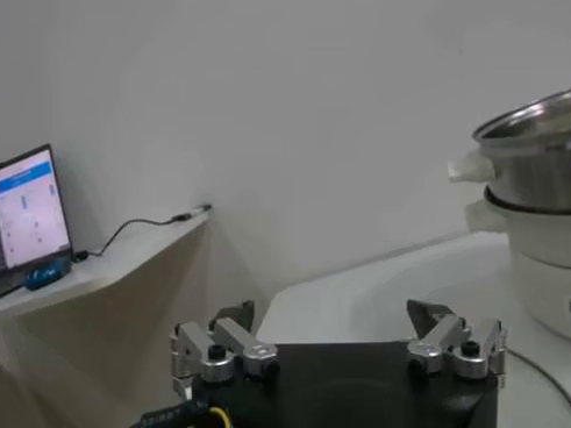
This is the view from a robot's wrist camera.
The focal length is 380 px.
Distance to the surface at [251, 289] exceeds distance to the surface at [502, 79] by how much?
approximately 0.201 meters

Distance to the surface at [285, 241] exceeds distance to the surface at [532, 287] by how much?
approximately 0.411 meters

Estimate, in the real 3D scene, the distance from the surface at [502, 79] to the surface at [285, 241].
approximately 0.500 meters

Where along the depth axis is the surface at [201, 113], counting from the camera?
approximately 0.757 meters

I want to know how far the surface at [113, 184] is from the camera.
approximately 0.834 meters

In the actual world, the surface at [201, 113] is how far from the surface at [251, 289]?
approximately 0.378 meters

